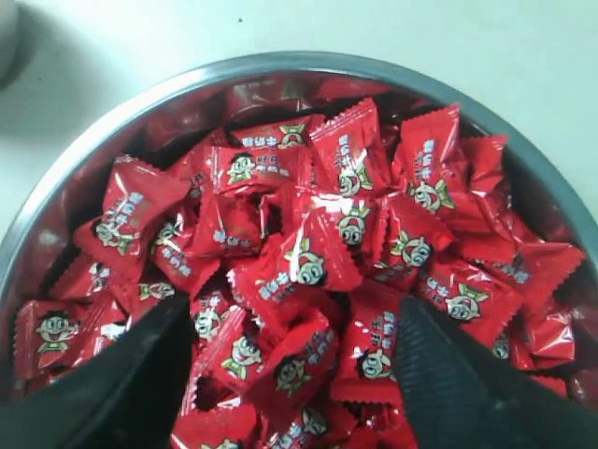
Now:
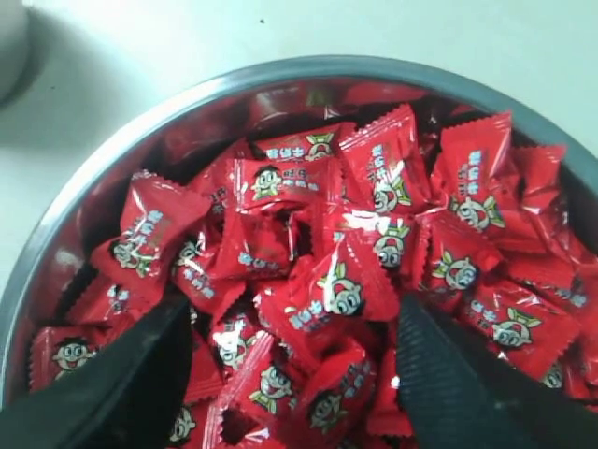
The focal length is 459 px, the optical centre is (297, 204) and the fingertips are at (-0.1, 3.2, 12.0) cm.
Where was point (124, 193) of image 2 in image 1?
[107, 176]
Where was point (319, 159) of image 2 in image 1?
[290, 148]
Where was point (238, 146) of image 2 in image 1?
[216, 135]
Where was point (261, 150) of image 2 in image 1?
[237, 138]
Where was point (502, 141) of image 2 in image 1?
[451, 130]
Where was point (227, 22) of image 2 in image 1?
[208, 20]
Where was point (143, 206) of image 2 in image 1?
[124, 188]
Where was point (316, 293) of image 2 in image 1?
[283, 265]
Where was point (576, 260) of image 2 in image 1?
[519, 239]
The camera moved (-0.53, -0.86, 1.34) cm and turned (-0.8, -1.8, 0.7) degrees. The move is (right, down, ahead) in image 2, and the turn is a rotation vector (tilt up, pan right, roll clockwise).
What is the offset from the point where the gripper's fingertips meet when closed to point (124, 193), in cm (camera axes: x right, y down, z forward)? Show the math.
Same point in image 1: (107, 176)
Lens distortion: small
Corrected for the turn = (107, 176) rotated by (0.8, 1.8, -0.7) degrees = (123, 172)
Shift in y = 172 - 193 = -21 px
Pixels from centre = 172 - 204 = -32 px
Depth = (focal length · move down - pixels from centre · move ahead) / shift = (459 · (-0.86) - (-32) · 1.34) / (-21) = (-394.74 - (-42.88)) / (-21) = -351.86 / (-21) = 16.8 cm
Right of the camera = (x - centre x) · depth / focal length = (124 - 297) · 16.8 / 459 = -6.3 cm
Down from the camera = (y - centre y) · depth / focal length = (193 - 204) · 16.8 / 459 = -0.4 cm
Offset = (right, down, depth) - fingertips = (-6.3, -0.4, 16.8) - (-0.1, 3.2, 12.0) = (-6.2, -3.6, 4.8) cm
Is that point where the fingertips would close? no
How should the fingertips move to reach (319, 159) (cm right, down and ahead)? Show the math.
Same point in image 1: (290, 148)
Lens distortion: small
Corrected for the turn = (290, 148) rotated by (0.8, 1.8, -0.7) degrees = (304, 141)
Shift in y = 141 - 159 = -18 px
Pixels from centre = 141 - 204 = -63 px
Depth = (focal length · move down - pixels from centre · move ahead) / shift = (459 · (-0.86) - (-63) · 1.34) / (-18) = (-394.74 - (-84.42)) / (-18) = -310.32 / (-18) = 17.2 cm
Right of the camera = (x - centre x) · depth / focal length = (319 - 297) · 17.2 / 459 = 0.8 cm
Down from the camera = (y - centre y) · depth / focal length = (159 - 204) · 17.2 / 459 = -1.7 cm
Offset = (right, down, depth) - fingertips = (0.8, -1.7, 17.2) - (-0.1, 3.2, 12.0) = (0.9, -4.9, 5.2) cm
Is that point where the fingertips would close? no
